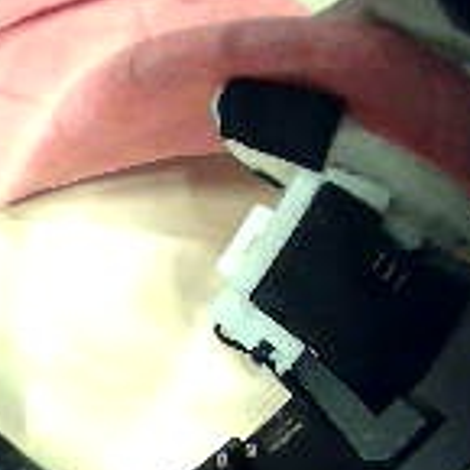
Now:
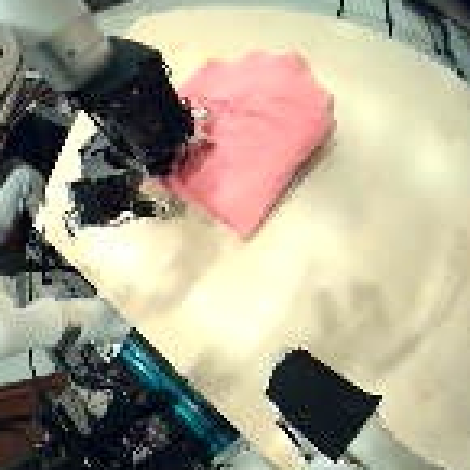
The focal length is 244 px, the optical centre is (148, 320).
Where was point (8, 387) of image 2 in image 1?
out of view
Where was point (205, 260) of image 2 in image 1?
out of view
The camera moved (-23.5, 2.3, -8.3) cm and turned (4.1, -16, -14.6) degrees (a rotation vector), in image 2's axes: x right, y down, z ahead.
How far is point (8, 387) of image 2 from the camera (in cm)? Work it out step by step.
Match in image 1: out of view, so can't triangulate
Depth by eye ≈ 156.3 cm
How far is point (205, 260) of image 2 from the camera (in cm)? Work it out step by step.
Match in image 1: out of view, so can't triangulate
Depth by eye ≈ 38.4 cm
